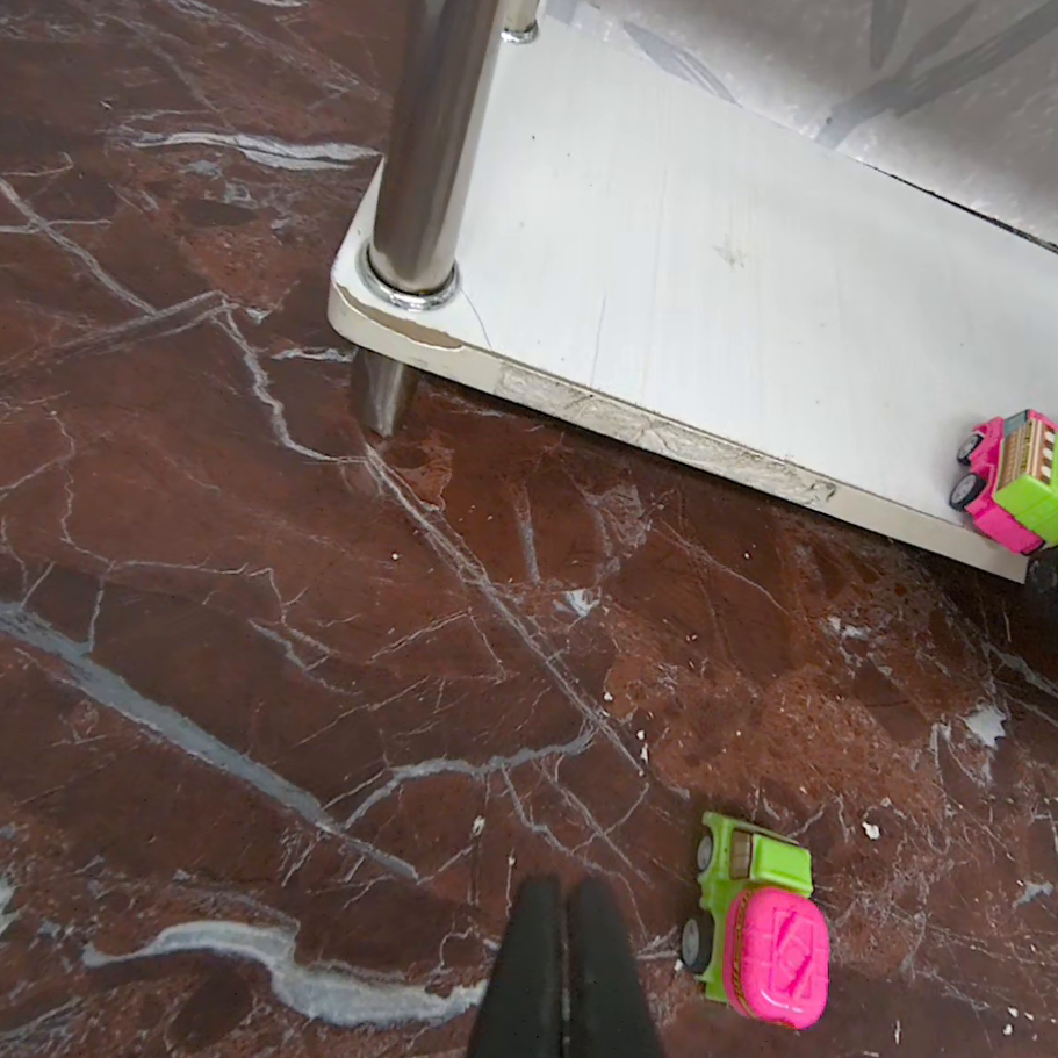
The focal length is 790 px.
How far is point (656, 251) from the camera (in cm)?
28.9
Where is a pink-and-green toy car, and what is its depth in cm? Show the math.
Pixel: (754, 945)
Edge pixels: (699, 911), (827, 934)
Apparent size = √((827 - 699)² + (934 - 911)²) = 130 px
Real size ≈ 3.5 cm
Distance = focal length · real size / apparent size = 790 · 3.5 / 130 = 21.3 cm
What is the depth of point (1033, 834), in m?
0.293
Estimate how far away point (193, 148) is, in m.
0.327
